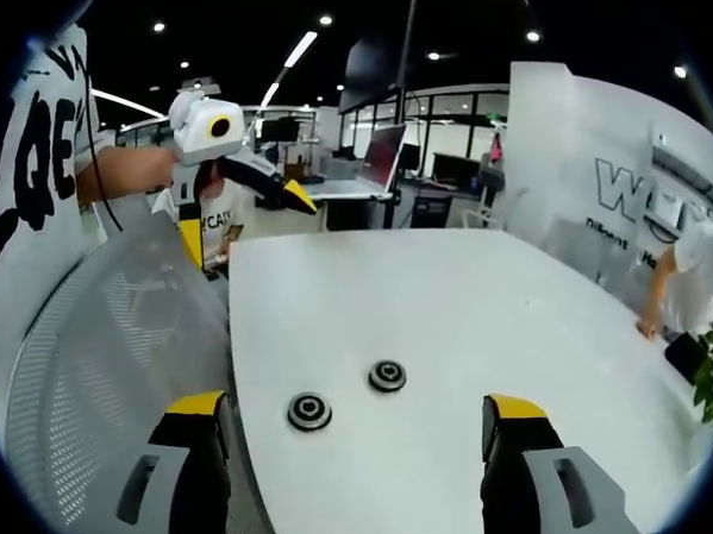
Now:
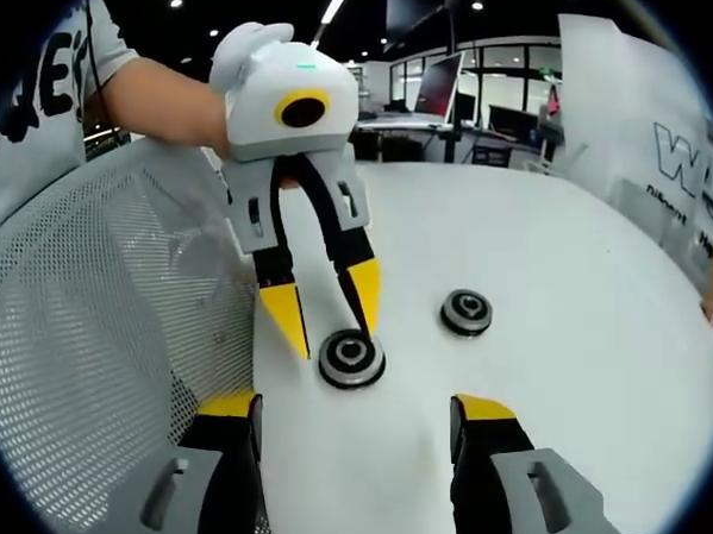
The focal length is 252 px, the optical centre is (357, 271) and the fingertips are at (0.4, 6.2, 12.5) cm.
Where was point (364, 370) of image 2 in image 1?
[318, 418]
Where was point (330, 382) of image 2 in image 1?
[296, 427]
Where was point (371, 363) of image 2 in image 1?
[323, 414]
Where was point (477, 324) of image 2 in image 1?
[395, 384]
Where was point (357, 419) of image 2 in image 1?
[319, 454]
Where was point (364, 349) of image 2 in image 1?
[317, 405]
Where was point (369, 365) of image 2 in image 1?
[321, 415]
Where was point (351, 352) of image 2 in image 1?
[309, 407]
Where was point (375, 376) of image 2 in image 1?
[326, 422]
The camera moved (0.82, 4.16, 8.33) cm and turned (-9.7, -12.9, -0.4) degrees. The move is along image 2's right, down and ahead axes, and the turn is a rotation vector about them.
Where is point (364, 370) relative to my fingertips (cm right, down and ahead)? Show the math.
Match in image 1: (318, 418)
Lens distortion: too large to triangulate
Depth by eye: about 14.6 cm
Right of the camera: about 0.4 cm
Down from the camera: about 6.1 cm
From the fingertips = (right, down, depth) - fingertips = (0.4, 6.1, 14.6) - (0.4, 6.2, 12.5) = (0.0, -0.1, 2.1) cm
Is that point where the fingertips would close? no
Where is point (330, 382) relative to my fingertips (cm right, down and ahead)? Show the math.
Match in image 1: (296, 427)
Lens distortion: too large to triangulate
Depth by eye: about 14.9 cm
Right of the camera: about -1.7 cm
Down from the camera: about 7.1 cm
From the fingertips = (right, down, depth) - fingertips = (-1.7, 7.1, 14.9) - (0.4, 6.2, 12.5) = (-2.1, 0.9, 2.4) cm
Is that point where the fingertips would close? no
